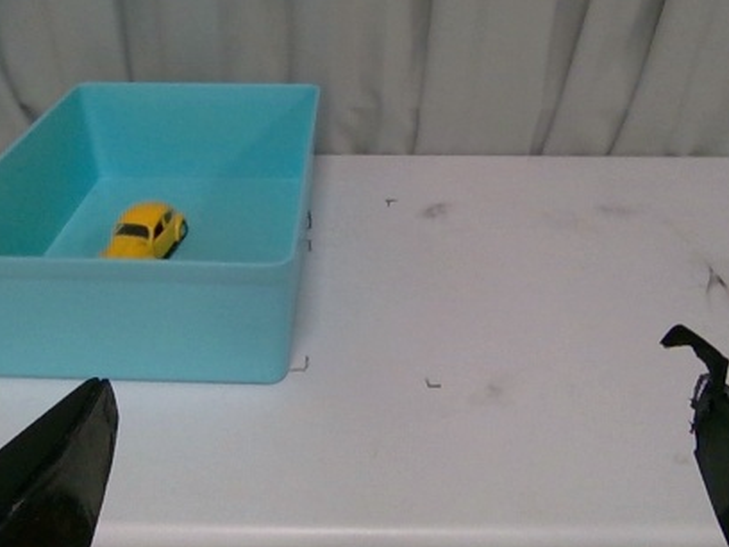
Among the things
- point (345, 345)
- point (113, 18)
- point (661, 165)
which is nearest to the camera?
point (345, 345)

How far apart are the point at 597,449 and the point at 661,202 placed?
35.9cm

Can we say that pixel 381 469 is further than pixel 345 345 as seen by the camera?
No

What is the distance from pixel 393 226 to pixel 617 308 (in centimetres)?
20.7

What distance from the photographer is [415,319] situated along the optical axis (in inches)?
21.14

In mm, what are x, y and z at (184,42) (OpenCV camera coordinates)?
(-166, -213, 639)

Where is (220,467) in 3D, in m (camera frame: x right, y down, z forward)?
(-0.083, 0.112, 0.414)

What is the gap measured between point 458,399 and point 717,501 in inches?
14.75

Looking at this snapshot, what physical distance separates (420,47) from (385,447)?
1.263 ft

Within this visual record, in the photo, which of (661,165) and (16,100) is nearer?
(16,100)

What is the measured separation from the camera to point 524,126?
0.688 meters

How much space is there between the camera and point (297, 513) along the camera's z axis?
0.390 m

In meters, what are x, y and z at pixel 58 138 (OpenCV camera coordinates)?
(-0.273, -0.120, 0.615)

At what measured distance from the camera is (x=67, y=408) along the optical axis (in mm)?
88

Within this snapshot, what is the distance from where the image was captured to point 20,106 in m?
0.667

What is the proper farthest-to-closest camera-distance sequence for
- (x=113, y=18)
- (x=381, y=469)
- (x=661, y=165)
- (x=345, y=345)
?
(x=661, y=165), (x=113, y=18), (x=345, y=345), (x=381, y=469)

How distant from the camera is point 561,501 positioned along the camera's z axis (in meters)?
0.408

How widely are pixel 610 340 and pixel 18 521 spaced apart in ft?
1.642

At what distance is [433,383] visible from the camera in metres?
0.481

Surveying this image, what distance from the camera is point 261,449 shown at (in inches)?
16.84

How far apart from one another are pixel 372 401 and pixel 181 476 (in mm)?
128

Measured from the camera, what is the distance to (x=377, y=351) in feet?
1.661

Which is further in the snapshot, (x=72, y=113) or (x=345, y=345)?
(x=72, y=113)
